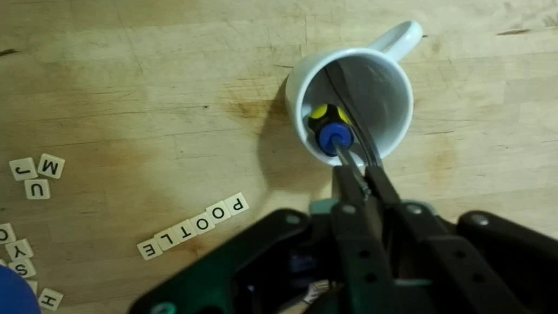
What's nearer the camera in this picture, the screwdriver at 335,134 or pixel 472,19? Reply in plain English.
Pretty sure it's the screwdriver at 335,134.
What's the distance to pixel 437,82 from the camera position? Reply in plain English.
Maybe 36.8 centimeters.
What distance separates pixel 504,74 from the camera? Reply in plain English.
I'd estimate 37.2 centimeters.
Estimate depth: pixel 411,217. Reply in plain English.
Roughly 12.2 centimeters.
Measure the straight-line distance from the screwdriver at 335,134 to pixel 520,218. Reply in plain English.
Best guess: 28.2 centimeters.
